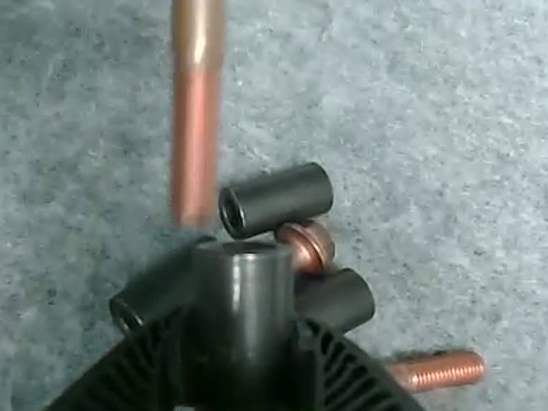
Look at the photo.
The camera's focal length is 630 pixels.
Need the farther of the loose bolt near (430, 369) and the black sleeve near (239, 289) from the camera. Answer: The loose bolt.
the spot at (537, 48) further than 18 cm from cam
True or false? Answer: True.
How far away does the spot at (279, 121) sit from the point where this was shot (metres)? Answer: 0.227 m.
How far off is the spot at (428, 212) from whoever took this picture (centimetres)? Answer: 22.1 cm.
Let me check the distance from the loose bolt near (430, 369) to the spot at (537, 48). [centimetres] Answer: 18.4 cm.
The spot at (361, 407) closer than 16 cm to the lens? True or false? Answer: True.
